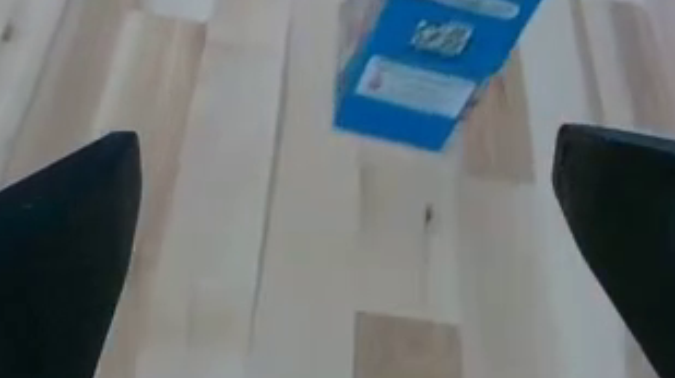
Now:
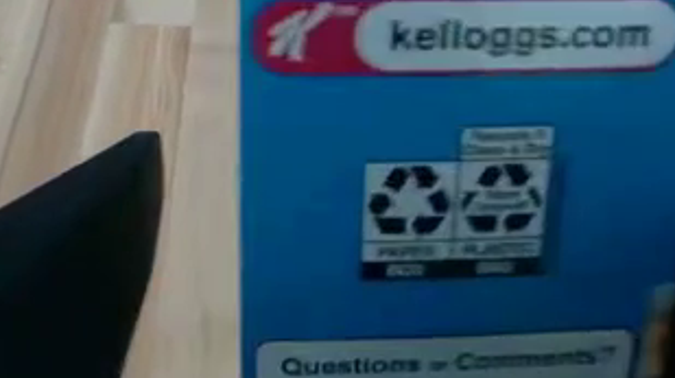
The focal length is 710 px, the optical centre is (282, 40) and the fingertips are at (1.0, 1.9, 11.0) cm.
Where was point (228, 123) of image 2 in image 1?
[232, 123]
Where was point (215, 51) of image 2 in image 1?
[228, 49]
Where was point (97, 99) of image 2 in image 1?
[111, 85]
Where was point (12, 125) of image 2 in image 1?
[28, 101]
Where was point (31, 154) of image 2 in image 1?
[43, 131]
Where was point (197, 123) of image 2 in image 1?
[201, 120]
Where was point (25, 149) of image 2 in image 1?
[38, 126]
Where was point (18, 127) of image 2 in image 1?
[34, 104]
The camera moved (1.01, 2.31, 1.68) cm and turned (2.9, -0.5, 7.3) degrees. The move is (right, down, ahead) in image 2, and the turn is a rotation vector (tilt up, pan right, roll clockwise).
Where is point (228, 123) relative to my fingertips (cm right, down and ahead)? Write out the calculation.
Match in image 1: (232, 123)
Lens distortion: small
Corrected for the turn = (232, 123) rotated by (-2.9, 0.5, -7.3) degrees = (251, 165)
Parallax in y = 165 - 123 = 42 px
Pixels from centre = 165 - 40 = 125 px
Depth = (focal length × move down - pixels from centre × move ahead) / parallax = (710 × 2.31 - 125 × 1.68) / 42 = (1640.1 - 210) / 42 = 1430.1 / 42 = 34.0 cm
Right of the camera = (x - centre x) × depth / focal length = (228 - 282) × 34.0 / 710 = -2.6 cm
Down from the camera = (y - centre y) × depth / focal length = (123 - 40) × 34.0 / 710 = 4.0 cm
From the fingertips = (right, down, depth) - fingertips = (-2.6, 4.0, 34.0) - (1.0, 1.9, 11.0) = (-3.6, 2.1, 23.0) cm
Would closing now pinch that exact spot? no
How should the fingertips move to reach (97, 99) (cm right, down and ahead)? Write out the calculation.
Match in image 1: (111, 85)
Lens distortion: small
Corrected for the turn = (111, 85) rotated by (-2.9, 0.5, -7.3) degrees = (126, 142)
Parallax in y = 142 - 99 = 43 px
Pixels from centre = 142 - 40 = 102 px
Depth = (focal length × move down - pixels from centre × move ahead) / parallax = (710 × 2.31 - 102 × 1.68) / 43 = (1640.1 - 171.36) / 43 = 1468.74 / 43 = 34.2 cm
Right of the camera = (x - centre x) × depth / focal length = (97 - 282) × 34.2 / 710 = -8.9 cm
Down from the camera = (y - centre y) × depth / focal length = (99 - 40) × 34.2 / 710 = 2.8 cm
From the fingertips = (right, down, depth) - fingertips = (-8.9, 2.8, 34.2) - (1.0, 1.9, 11.0) = (-9.9, 0.9, 23.2) cm
Would closing now pinch that exact spot? no
